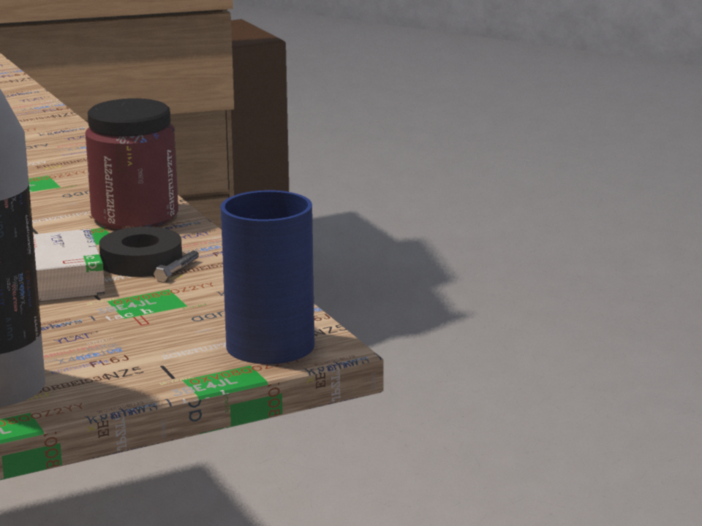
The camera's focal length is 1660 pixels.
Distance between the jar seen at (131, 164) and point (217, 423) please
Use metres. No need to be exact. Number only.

0.4

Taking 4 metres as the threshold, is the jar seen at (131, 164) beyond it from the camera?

no

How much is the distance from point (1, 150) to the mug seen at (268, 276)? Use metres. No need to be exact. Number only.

0.2

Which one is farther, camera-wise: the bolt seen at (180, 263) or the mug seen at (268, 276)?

bolt

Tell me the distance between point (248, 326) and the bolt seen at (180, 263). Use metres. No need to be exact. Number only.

0.2

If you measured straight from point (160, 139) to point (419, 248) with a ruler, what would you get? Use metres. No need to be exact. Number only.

1.9

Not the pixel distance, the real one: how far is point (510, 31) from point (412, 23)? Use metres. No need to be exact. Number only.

0.3

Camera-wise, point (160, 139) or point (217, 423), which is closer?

point (217, 423)

